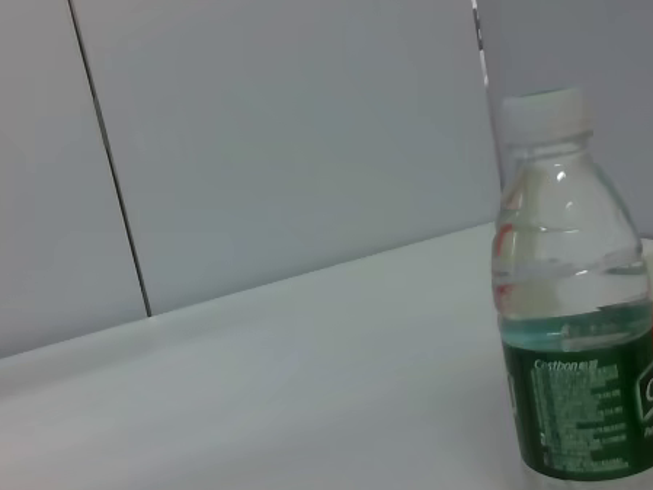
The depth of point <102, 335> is 80.3 centimetres.
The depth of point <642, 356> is 33.4 centimetres.
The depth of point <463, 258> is 83.3 centimetres.
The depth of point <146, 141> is 82.6 centimetres.
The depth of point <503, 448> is 44.5 centimetres.
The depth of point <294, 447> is 49.4 centimetres.
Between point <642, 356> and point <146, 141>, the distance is 58.7 centimetres.
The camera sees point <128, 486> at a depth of 48.4 centimetres.
